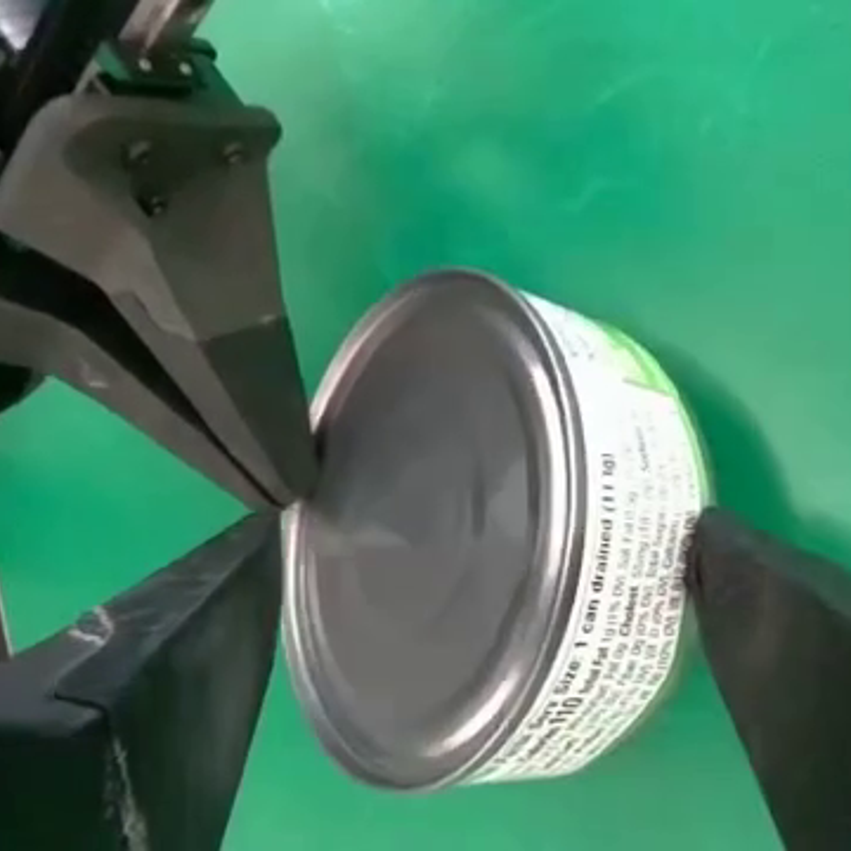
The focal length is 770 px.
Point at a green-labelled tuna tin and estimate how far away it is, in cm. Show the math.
Pixel: (488, 533)
Endpoints: (463, 782), (521, 294)
Size in the image = √((521 - 463)² + (782 - 294)²) = 491 px
True size ≈ 7.1 cm
Depth = focal length · true size / size in the image = 770 · 7.1 / 491 = 11.1 cm
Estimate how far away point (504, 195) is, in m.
0.179
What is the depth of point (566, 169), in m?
0.170
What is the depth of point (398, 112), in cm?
20.4
